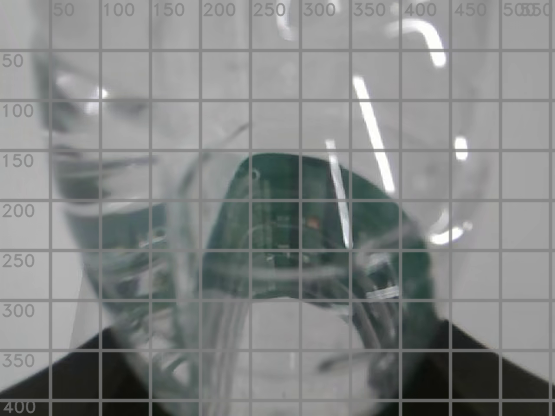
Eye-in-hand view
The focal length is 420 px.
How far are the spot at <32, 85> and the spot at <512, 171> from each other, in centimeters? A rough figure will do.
About 38cm.
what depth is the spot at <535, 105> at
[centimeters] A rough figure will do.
About 25cm.
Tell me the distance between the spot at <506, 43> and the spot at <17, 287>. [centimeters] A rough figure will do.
About 41cm.
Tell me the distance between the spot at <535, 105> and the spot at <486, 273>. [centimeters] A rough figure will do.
About 10cm.
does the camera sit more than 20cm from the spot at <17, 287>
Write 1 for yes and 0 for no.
1
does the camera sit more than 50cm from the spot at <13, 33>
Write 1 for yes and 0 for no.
0
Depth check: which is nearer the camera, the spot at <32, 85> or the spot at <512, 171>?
The spot at <512, 171>.
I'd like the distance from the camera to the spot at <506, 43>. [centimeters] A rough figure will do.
About 27cm.
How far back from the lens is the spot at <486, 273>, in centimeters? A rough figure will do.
About 25cm.
